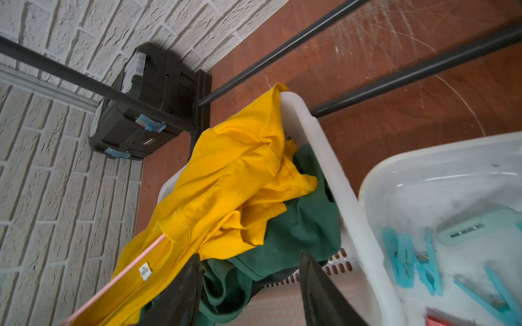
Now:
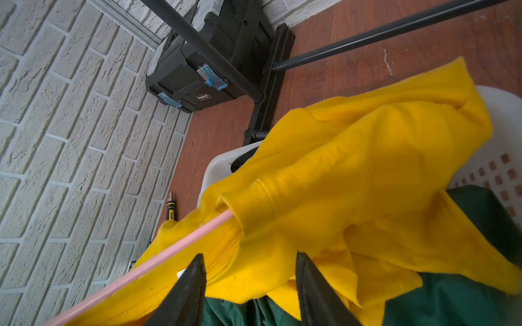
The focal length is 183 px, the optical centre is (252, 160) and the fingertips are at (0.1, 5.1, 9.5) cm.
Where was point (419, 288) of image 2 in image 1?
[286, 212]
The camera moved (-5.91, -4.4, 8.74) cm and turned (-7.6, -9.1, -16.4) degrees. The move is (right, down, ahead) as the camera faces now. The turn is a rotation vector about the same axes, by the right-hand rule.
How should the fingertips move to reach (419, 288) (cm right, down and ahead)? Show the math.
Same point in image 1: (286, 212)
Lens distortion: small
Corrected for the turn = (286, 212) rotated by (7.6, 9.1, 16.4) degrees = (302, 200)
Disparity in x = 302 - 419 = -117 px
Pixels from centre = 302 - 252 = 50 px
Depth = (focal length · move right - pixels from centre · move ahead) / disparity = (183 · (-5.91) - 50 · 8.74) / (-117) = (-1081.53 - 437) / (-117) = -1518.53 / (-117) = 13.0 cm
Right of the camera ≈ 11.9 cm
Down from the camera ≈ 8.5 cm
From the fingertips = (right, down, depth) - fingertips = (11.9, 8.5, 13.0) - (0.1, 5.1, 9.5) = (11.8, 3.4, 3.5) cm
Between the fingers? no
